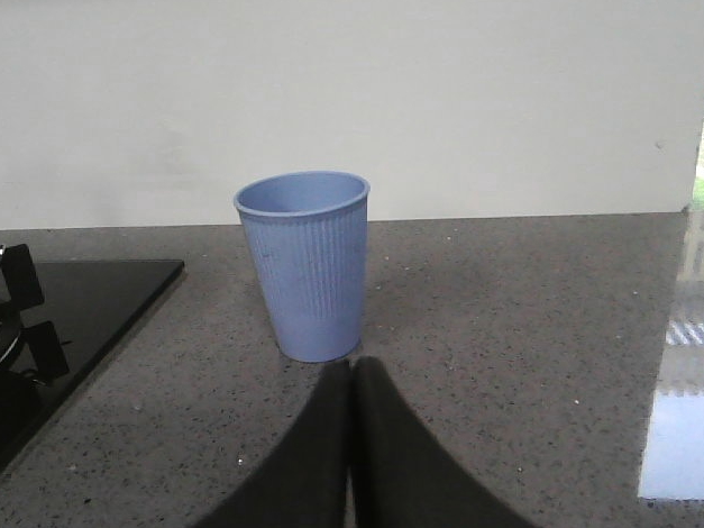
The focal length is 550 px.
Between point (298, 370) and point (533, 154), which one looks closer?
point (298, 370)

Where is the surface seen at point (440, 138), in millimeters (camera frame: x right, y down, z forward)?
(87, -123, 538)

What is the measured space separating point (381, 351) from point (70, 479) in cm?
18.6

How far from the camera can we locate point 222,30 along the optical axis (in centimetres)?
51.3

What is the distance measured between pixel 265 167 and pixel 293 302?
0.902ft

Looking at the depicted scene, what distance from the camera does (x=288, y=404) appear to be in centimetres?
32.0

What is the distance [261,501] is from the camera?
67mm

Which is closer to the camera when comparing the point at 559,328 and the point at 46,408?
the point at 46,408

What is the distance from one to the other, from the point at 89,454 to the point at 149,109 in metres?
0.365

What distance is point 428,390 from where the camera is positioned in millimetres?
321

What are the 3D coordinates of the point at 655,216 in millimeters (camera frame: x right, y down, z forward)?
(287, -45, 522)

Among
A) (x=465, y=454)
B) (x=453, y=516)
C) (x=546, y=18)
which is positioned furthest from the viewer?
(x=546, y=18)

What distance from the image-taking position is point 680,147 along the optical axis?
0.503m

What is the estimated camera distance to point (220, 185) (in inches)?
22.92

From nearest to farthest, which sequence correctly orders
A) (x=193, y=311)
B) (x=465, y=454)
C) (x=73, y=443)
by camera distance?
(x=465, y=454)
(x=73, y=443)
(x=193, y=311)

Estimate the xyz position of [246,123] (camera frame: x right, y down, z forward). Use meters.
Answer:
(-0.106, -0.141, 0.549)

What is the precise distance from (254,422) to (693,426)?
22.9 centimetres

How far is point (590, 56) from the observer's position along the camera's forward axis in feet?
1.588

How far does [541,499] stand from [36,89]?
57.6 centimetres

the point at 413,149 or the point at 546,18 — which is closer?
the point at 546,18

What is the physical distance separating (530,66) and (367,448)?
49.3 cm

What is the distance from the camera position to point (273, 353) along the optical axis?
0.368 metres

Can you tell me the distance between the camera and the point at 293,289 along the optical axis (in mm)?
322
